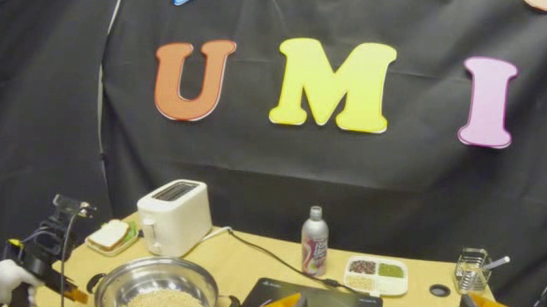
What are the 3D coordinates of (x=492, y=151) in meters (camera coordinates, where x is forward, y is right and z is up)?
(0.696, 0.613, 0.022)

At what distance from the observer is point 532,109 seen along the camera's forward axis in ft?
2.095

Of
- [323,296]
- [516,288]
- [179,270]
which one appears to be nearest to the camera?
[323,296]

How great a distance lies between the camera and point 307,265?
66.5 centimetres

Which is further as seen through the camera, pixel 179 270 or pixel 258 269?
pixel 258 269

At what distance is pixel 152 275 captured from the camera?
0.583 metres

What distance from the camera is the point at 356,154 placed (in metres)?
0.853

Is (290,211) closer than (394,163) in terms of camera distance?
No

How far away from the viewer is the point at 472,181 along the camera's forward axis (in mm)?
725

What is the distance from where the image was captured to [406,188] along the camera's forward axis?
80.3cm

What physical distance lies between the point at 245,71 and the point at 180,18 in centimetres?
40.1

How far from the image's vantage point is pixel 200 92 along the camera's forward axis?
980mm

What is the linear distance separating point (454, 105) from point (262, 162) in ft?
2.001

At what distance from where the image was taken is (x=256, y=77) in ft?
3.093

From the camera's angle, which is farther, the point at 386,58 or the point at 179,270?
the point at 386,58

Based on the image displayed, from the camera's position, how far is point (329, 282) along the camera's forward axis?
24.32 inches

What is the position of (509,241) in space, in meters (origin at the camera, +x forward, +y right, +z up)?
(0.683, 0.710, -0.305)

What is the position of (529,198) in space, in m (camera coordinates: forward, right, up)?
(0.649, 0.749, -0.142)

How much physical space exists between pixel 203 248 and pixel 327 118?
55.3 cm

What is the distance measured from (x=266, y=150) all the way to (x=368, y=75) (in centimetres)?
40.0

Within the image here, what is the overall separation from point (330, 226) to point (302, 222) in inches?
3.60

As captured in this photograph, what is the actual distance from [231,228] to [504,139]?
0.937 m

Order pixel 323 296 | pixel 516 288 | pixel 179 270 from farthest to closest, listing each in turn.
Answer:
1. pixel 516 288
2. pixel 179 270
3. pixel 323 296
